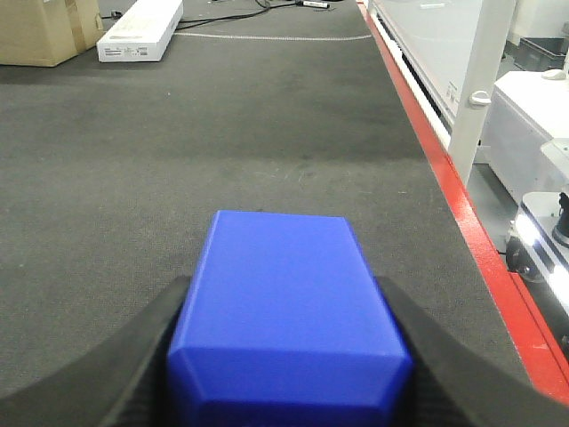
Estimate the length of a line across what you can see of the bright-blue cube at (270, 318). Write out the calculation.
True size ≈ 4.6 cm
Edges: (180, 318), (392, 318)
Size in pixels = 392 - 180 = 212 px
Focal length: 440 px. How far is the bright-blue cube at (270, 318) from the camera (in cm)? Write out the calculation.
Depth = focal length · true size / size in pixels = 440 · 4.6 / 212 = 9.5 cm
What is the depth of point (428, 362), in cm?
8.3
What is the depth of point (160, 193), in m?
0.563
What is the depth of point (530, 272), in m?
1.335
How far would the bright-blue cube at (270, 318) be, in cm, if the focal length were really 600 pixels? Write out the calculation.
Depth = focal length · true size / size in pixels = 600 · 4.6 / 212 = 13.0 cm
